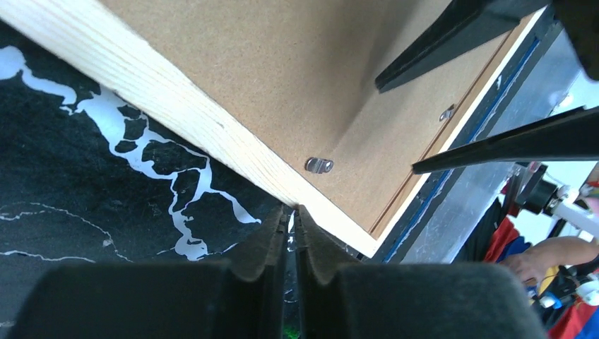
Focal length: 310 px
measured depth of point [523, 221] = 1070 mm
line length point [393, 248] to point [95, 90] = 341 mm
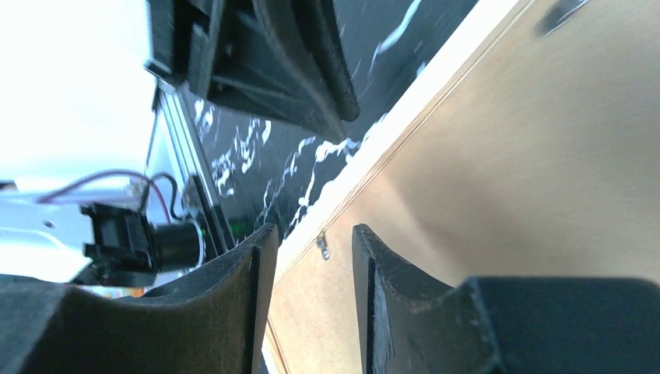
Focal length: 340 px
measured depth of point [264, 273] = 117 mm
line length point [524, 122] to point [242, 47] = 135 mm
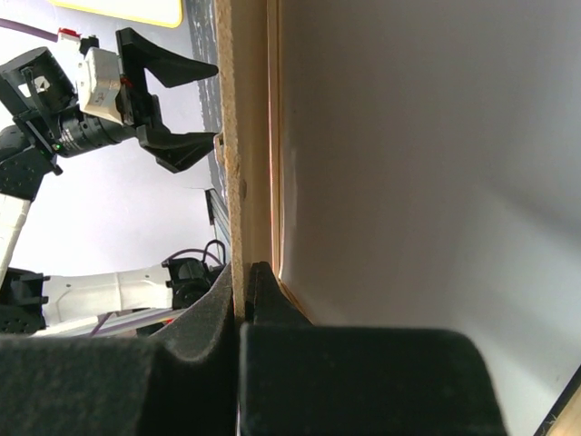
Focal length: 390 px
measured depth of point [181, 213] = 977 mm
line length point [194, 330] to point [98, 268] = 977 mm
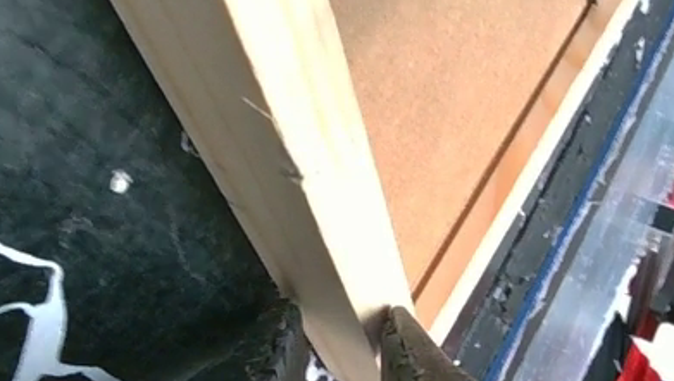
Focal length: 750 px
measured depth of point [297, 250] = 122 mm
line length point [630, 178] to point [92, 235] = 491 mm
